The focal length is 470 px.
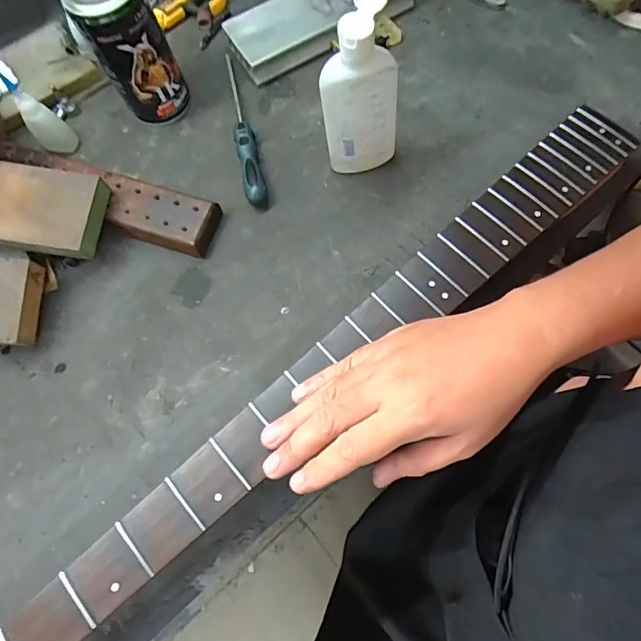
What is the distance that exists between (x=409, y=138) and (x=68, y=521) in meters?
0.44

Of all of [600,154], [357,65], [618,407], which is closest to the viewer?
[618,407]

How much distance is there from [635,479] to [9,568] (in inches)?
17.18

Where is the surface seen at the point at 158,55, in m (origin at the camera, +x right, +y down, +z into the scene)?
(-0.147, -0.243, 0.435)

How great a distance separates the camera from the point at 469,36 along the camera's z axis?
486 mm

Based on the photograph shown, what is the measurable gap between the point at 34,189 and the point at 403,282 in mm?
326

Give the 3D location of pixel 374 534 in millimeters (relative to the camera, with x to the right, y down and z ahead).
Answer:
(65, 251, 551)

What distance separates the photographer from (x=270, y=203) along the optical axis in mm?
451

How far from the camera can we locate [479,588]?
0.42 meters

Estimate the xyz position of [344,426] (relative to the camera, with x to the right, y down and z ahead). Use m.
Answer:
(0.015, 0.067, 0.295)

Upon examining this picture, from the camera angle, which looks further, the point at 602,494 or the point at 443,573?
the point at 443,573

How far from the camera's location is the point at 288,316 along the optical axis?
409 mm

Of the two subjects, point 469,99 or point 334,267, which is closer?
point 334,267

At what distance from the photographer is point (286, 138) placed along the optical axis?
1.554ft

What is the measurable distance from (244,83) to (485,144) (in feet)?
0.86

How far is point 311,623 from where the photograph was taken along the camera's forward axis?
1.01m

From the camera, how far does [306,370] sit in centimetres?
34.8

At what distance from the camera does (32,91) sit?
1.728ft

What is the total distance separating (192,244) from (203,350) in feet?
0.31

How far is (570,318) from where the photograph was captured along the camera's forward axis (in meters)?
0.30

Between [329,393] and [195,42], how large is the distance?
0.45m

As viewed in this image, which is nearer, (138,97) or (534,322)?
(534,322)

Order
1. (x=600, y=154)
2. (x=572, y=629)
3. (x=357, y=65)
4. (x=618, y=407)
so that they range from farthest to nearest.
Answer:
(x=600, y=154)
(x=357, y=65)
(x=618, y=407)
(x=572, y=629)
